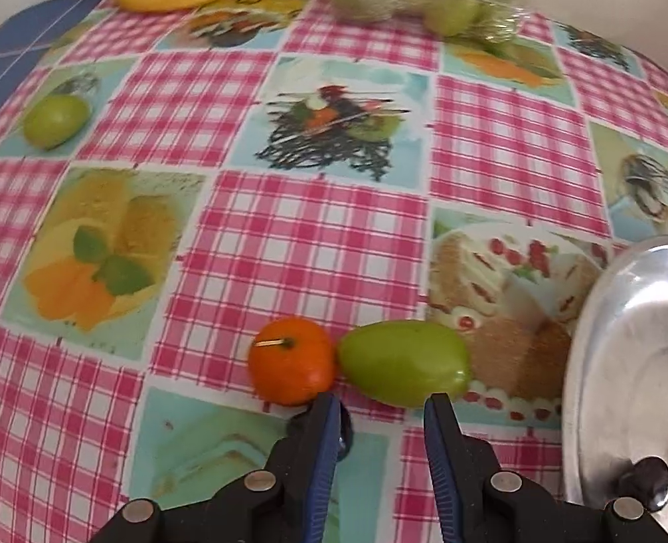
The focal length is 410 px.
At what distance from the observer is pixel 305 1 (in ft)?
1.097

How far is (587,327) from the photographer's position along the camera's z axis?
15.2 cm

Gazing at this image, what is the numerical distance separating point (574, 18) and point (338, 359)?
46.1cm

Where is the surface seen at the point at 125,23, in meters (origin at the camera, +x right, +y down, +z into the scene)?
(-0.227, -0.262, 0.332)

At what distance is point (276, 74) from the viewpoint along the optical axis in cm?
27.0

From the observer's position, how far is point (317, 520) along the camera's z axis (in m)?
0.070

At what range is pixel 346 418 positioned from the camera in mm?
153

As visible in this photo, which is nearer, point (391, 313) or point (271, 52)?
point (391, 313)

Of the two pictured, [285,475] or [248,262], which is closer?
[285,475]

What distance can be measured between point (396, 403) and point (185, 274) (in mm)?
121

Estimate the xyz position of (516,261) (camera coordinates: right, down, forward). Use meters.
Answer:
(0.097, -0.006, 0.202)

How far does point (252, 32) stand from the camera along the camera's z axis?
29.9 cm

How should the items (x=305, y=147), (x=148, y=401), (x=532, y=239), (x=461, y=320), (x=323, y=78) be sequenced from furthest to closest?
1. (x=323, y=78)
2. (x=305, y=147)
3. (x=532, y=239)
4. (x=461, y=320)
5. (x=148, y=401)

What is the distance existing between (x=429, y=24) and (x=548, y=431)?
0.315 meters

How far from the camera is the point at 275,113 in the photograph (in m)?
0.252

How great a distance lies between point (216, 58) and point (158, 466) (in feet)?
0.927

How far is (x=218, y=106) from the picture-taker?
0.837ft

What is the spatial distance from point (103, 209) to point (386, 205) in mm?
168

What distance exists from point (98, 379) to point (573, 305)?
0.813 ft

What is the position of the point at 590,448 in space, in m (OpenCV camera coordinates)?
(0.122, 0.085, 0.154)

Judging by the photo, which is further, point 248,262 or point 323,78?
point 323,78

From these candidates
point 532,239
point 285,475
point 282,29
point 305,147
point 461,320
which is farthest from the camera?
point 282,29

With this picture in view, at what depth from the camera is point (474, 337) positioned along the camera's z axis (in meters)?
0.184
